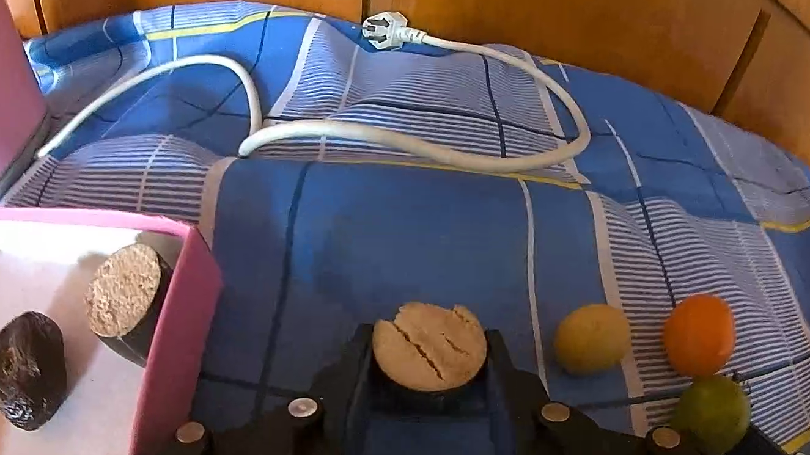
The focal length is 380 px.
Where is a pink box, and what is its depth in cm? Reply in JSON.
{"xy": [177, 334], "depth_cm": 8.5}
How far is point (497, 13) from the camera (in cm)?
26.5
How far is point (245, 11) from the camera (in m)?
0.235
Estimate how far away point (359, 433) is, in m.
0.081
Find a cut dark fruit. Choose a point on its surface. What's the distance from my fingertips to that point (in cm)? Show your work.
Where the fingertips would meet: pixel (426, 337), depth ~ 13.1 cm
Cut dark fruit: pixel (429, 356), depth ~ 10.0 cm
Forward = object depth - fingertip depth = 10.0 - 13.1 = -3.1 cm
Right of the fingertips ~ 0.1 cm
Down from the fingertips ~ -0.3 cm
Straight-line distance = sqrt(forward**2 + right**2 + down**2) = sqrt((-3.1)**2 + 0.1**2 + (-0.3)**2) = 3.1 cm
